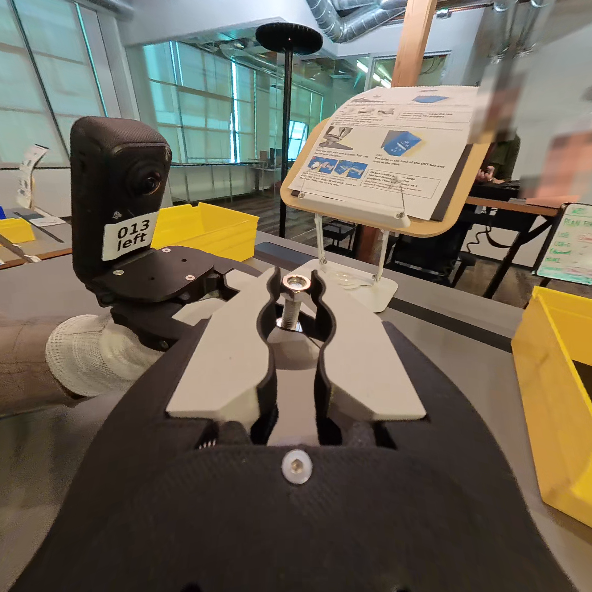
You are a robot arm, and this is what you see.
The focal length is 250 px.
Is it point <10, 84> or point <487, 535> that's farther from the camera?
Answer:
point <10, 84>
Is it point <121, 80> or point <448, 172> that's farther from the camera?
Answer:
point <121, 80>
Is it point <25, 81> or point <386, 174> that's farther from the camera?
Answer:
point <25, 81>
